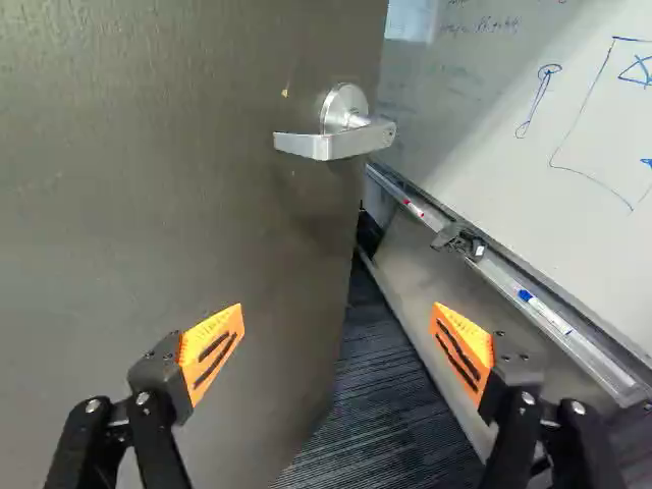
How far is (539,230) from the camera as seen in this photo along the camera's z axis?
21.63 inches

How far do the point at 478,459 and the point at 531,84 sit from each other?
1.140 meters

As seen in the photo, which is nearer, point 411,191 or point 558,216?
point 558,216

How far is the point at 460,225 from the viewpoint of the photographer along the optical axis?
695 millimetres

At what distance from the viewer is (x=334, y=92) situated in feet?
0.957

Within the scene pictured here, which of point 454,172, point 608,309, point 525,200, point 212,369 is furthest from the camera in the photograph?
point 454,172

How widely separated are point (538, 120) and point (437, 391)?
988mm

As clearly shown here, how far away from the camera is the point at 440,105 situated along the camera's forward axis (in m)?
0.790

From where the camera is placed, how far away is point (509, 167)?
1.966ft

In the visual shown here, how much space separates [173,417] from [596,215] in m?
0.677

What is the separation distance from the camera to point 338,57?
0.284 metres

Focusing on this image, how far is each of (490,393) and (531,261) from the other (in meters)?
0.611

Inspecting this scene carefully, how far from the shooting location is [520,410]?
0.098 m

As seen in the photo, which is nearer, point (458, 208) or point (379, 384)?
point (458, 208)

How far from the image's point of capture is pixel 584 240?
47.1cm

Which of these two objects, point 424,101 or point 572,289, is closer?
point 572,289

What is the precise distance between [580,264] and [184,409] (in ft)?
2.227

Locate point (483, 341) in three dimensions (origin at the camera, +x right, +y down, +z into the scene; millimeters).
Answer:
(82, 48, 133)

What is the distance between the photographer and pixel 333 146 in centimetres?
24.0

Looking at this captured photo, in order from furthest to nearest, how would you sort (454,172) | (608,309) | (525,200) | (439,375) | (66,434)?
(439,375) > (454,172) > (525,200) > (608,309) > (66,434)

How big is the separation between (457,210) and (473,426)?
2.533 feet

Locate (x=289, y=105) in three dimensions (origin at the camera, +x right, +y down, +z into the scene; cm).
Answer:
(-5.0, -16.5, 26.5)

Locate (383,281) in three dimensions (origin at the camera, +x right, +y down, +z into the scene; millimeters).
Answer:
(285, 159, 1436)
